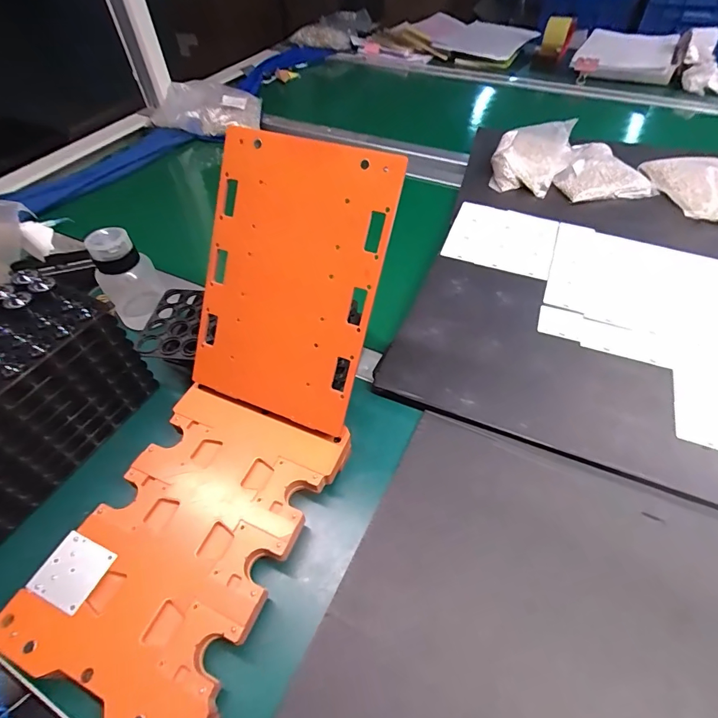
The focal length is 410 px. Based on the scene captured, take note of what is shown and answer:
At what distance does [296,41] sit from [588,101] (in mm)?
821

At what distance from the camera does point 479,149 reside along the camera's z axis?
73.7 centimetres

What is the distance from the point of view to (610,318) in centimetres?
48.6

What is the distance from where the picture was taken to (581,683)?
282 mm

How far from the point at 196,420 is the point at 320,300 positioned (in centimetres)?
17.0

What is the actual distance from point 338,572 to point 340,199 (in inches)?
11.97

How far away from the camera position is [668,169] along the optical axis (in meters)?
0.681

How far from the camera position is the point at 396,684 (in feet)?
0.940

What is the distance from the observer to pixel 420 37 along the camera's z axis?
1106mm

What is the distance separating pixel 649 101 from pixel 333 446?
118.1cm

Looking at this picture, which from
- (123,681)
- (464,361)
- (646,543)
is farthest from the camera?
(464,361)

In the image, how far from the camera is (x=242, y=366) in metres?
0.385

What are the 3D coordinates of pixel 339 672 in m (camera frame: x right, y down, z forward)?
(-0.014, 0.225, 0.294)

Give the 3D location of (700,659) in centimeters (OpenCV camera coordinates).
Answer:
(24.1, 21.3, 29.0)

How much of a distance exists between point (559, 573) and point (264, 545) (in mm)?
234

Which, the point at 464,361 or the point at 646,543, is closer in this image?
the point at 646,543

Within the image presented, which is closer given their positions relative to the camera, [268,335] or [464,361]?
[268,335]

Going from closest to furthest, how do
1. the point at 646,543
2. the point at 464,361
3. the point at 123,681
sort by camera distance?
the point at 123,681, the point at 646,543, the point at 464,361

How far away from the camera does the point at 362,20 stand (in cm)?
129.2

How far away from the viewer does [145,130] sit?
33.80 inches

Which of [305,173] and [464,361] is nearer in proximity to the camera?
[305,173]

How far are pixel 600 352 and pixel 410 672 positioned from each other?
1.201 ft

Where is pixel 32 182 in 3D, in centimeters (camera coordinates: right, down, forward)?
(-60.2, -32.6, 75.6)
